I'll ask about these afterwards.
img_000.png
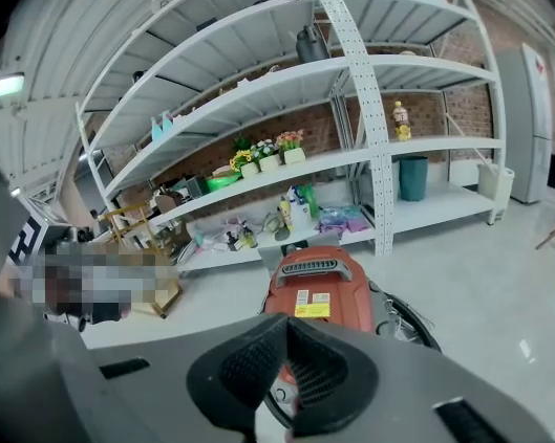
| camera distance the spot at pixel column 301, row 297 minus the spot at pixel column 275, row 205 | -119.9 cm. |
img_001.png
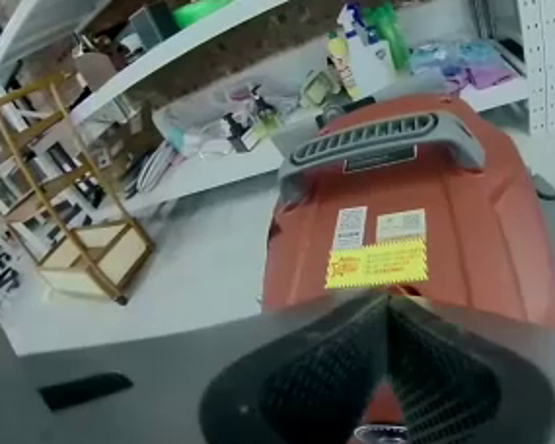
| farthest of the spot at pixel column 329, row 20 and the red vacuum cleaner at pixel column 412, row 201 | The spot at pixel column 329, row 20. |
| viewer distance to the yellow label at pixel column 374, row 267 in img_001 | 16.7 cm. |
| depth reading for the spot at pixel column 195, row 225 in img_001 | 128.7 cm. |
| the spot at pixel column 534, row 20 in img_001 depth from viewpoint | 37.6 cm. |
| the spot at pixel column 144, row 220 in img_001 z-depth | 160.9 cm. |
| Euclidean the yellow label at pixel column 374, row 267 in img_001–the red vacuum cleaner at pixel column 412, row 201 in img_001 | 4.9 cm. |
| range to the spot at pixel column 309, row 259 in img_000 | 34.9 cm. |
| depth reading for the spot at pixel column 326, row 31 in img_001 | 113.0 cm. |
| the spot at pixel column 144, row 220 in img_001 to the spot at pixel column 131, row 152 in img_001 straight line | 36.1 cm. |
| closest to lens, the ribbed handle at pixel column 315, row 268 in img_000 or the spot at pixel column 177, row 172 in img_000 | The ribbed handle at pixel column 315, row 268 in img_000. |
